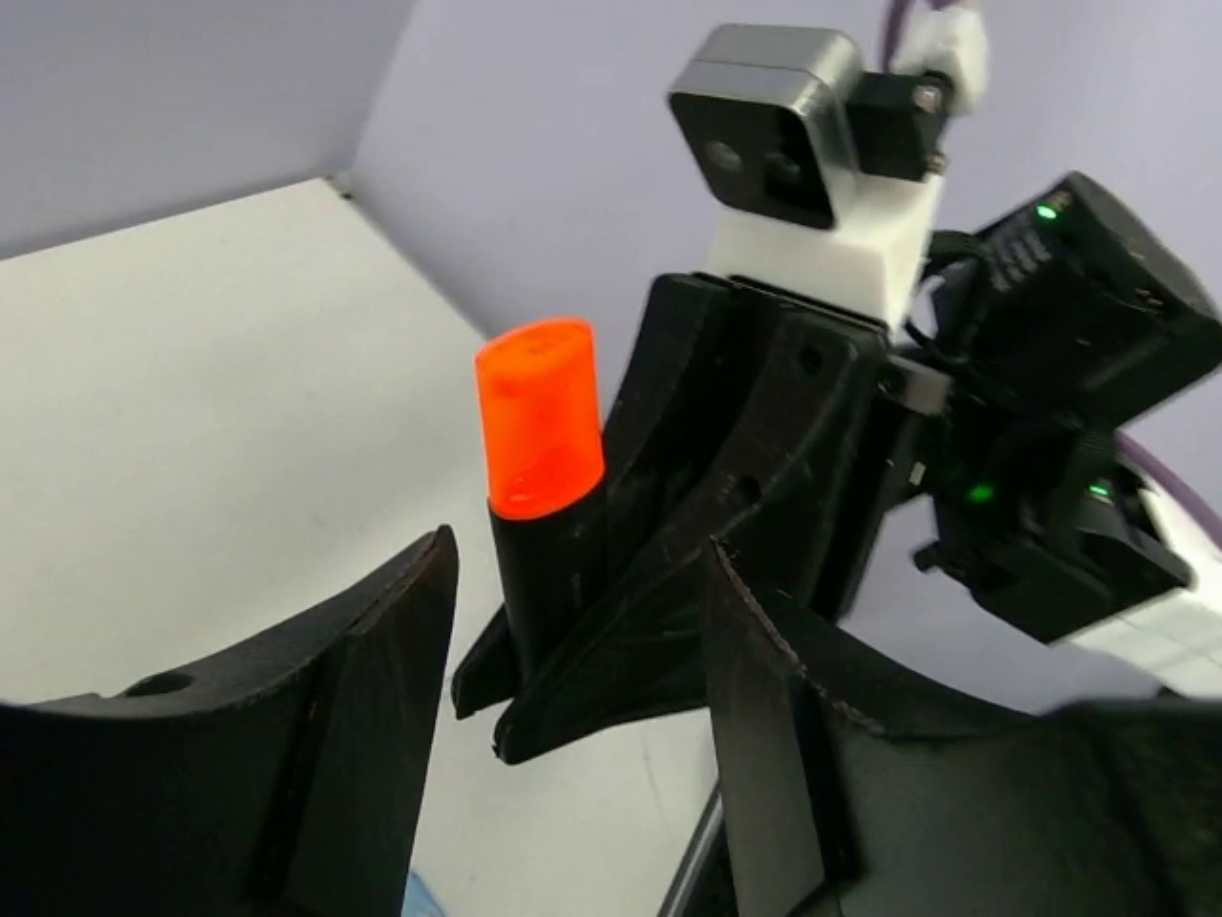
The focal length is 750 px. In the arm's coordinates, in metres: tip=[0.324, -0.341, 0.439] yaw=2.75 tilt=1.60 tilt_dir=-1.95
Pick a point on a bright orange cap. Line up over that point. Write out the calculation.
Bright orange cap: pixel (537, 383)
Going straight down, the gripper lands at: (544, 584)
Gap right in the image: about -0.024 m
Gap up in the image: about 0.012 m
Image right, in the arm's axes = (cos(yaw), sin(yaw)) = (cos(2.75), sin(2.75)) = (-0.924, 0.382)
Image up, in the arm's axes = (-sin(yaw), cos(yaw)) = (-0.382, -0.924)
Move = gap right * image right + gap up * image up = -0.024 * (-0.924, 0.382) + 0.012 * (-0.382, -0.924) = (0.018, -0.020) m
New position = tip + move = (0.324, -0.341) + (0.018, -0.020) = (0.342, -0.361) m
Distance to move = sqrt(0.018^2 + (-0.020)^2) = 0.027 m
Lined up before moving (within 0.02 m)? 0.027 >= 0.02, so no
